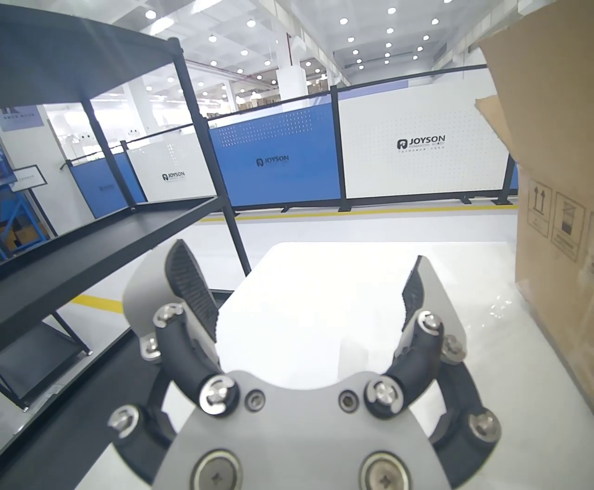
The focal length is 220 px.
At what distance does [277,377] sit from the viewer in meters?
0.24

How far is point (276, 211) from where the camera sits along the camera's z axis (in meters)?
2.72

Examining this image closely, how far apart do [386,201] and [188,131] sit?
8.195ft

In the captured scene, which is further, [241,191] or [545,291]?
[241,191]

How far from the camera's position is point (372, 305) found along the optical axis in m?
0.31

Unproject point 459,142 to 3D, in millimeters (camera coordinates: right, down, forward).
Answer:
(1339, -881, 1838)

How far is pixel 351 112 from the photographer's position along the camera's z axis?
196.9 centimetres

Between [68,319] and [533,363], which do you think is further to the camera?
[68,319]

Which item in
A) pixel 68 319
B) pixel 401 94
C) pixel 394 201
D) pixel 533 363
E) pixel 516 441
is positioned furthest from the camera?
pixel 394 201

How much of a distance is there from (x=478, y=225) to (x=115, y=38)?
2.12 m

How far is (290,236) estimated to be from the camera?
2.01 metres

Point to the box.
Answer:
(552, 279)

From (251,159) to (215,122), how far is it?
0.60 metres

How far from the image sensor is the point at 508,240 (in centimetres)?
142.6

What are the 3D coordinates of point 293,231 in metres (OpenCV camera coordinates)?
(-0.082, -0.131, 2.118)

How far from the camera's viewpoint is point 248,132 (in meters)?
2.31

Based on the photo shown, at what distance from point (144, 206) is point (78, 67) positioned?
0.38 metres

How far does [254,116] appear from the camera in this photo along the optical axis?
2.26 meters
